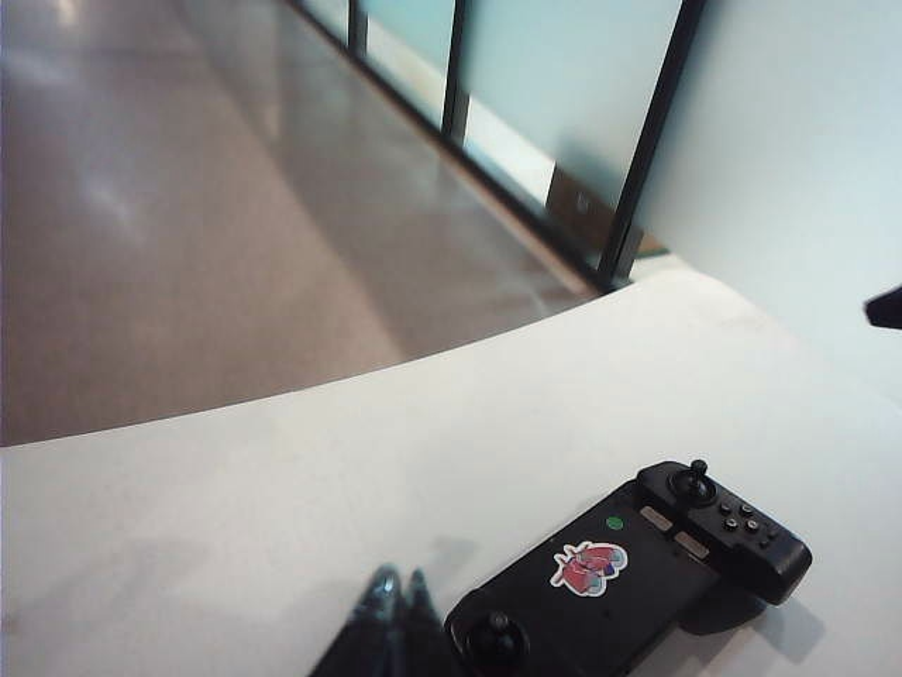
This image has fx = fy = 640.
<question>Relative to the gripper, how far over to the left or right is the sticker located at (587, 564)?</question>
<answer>Right by 3.2 inches</answer>
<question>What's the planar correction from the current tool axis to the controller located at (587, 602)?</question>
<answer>Right by 3.0 inches and down by 8.8 inches</answer>
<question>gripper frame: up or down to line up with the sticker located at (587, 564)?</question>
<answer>Down</answer>
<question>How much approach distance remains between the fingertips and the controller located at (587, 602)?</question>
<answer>About 7.1 inches</answer>
